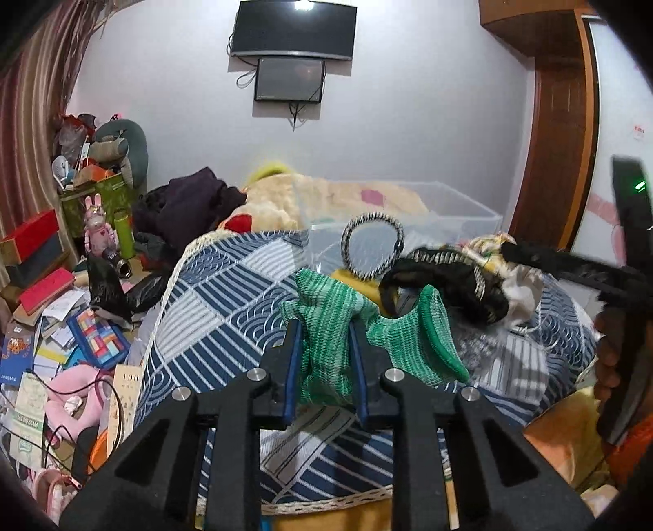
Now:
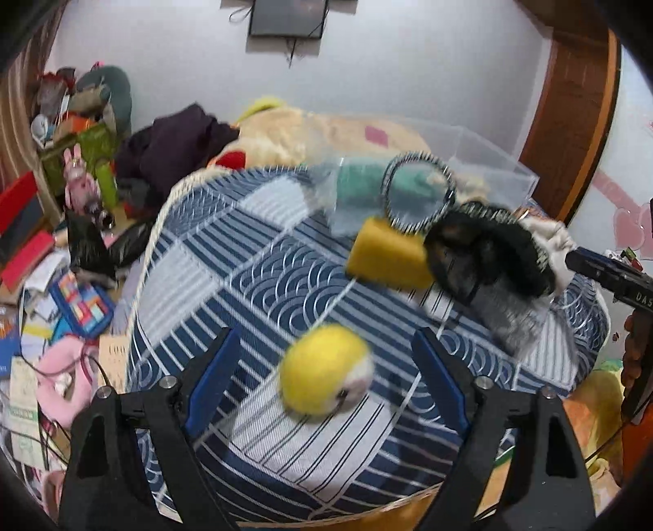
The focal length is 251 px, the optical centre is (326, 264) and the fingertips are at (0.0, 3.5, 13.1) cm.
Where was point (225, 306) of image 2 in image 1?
[225, 336]
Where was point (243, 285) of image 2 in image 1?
[239, 322]
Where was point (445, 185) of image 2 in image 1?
[396, 237]
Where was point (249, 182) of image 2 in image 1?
[250, 244]
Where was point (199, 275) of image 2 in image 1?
[207, 314]
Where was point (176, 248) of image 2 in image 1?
[189, 293]
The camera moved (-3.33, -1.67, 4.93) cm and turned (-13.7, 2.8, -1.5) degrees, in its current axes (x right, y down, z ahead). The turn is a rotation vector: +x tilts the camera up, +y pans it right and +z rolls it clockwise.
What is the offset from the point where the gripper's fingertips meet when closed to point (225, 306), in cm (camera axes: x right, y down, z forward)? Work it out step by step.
In image 1: (225, 336)
Lens distortion: too large to triangulate
Estimated depth ~ 16.4 cm
Right of the camera ~ -7.1 cm
Down from the camera ~ 2.9 cm
From the fingertips = (right, down, depth) - fingertips = (-7.1, 2.9, 16.4) - (0.0, 3.5, 13.1) = (-7.1, -0.6, 3.3) cm
Is that point where the fingertips would close? no
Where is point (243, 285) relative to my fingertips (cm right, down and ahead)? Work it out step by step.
In image 1: (239, 322)
Lens distortion: too large to triangulate
Estimated depth ~ 17.8 cm
Right of the camera ~ -6.2 cm
Down from the camera ~ 1.6 cm
From the fingertips = (right, down, depth) - fingertips = (-6.2, 1.6, 17.8) - (0.0, 3.5, 13.1) = (-6.2, -1.9, 4.7) cm
Is that point where the fingertips would close? no
